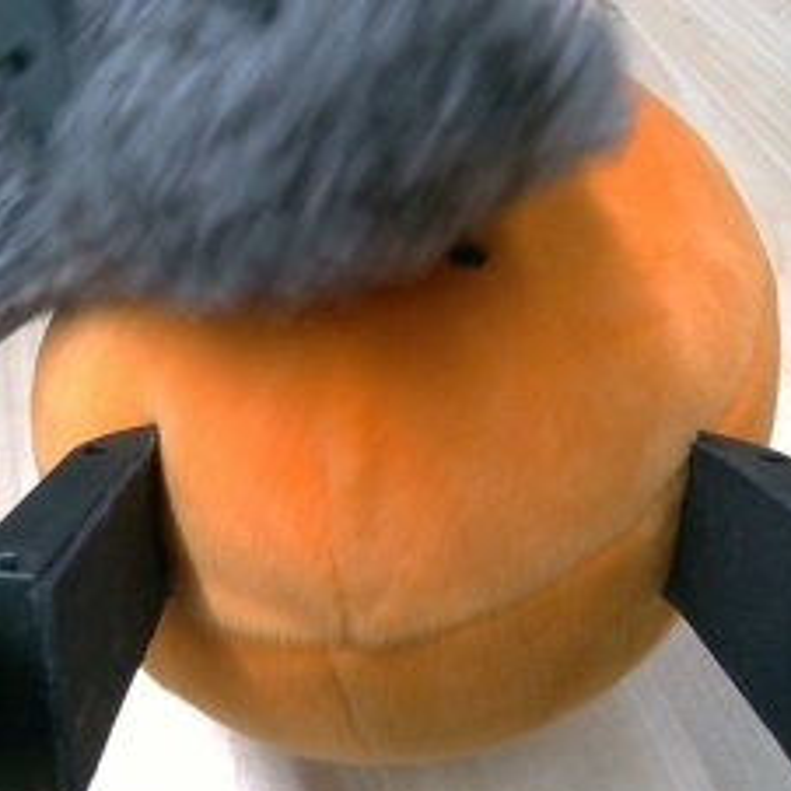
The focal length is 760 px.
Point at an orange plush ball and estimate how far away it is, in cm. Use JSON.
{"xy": [425, 435], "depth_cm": 8.2}
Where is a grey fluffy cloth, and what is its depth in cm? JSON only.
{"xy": [292, 138], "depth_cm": 7.5}
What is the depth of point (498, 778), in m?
0.146
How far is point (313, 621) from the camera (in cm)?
8.1
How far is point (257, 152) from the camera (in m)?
0.077
